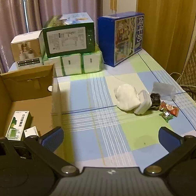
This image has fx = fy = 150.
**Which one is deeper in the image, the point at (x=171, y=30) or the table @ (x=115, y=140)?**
The more distant is the point at (x=171, y=30).

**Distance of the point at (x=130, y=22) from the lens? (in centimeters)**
I'd say 61.7 cm.

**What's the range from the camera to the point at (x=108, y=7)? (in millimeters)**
Depth: 1138 mm.

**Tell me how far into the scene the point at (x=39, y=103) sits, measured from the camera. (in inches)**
It's 19.9 in away.

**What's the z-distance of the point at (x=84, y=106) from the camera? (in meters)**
Maybe 0.494 m.

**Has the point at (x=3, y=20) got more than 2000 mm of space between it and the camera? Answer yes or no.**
No

